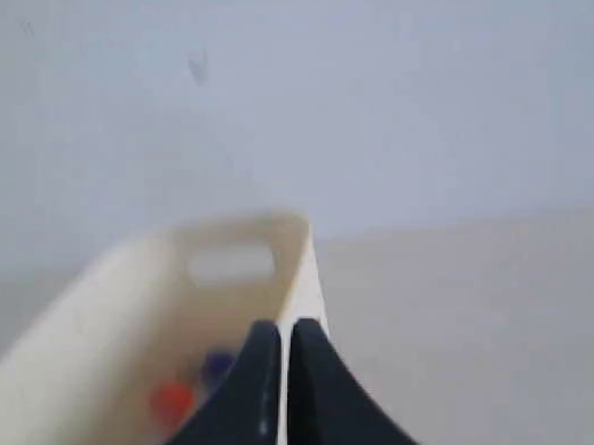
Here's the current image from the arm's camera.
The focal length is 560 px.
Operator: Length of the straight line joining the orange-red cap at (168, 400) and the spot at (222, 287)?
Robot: Around 10 cm, point to point.
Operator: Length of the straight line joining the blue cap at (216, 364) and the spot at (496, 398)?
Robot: Around 23 cm, point to point.
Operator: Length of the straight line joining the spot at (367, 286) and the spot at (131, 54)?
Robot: Around 40 cm, point to point.
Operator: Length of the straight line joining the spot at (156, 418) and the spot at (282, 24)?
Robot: Around 42 cm, point to point.
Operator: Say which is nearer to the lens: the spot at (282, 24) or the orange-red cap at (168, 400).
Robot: The orange-red cap at (168, 400) sits closer.
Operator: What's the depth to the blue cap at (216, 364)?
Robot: I'd say 51 cm.
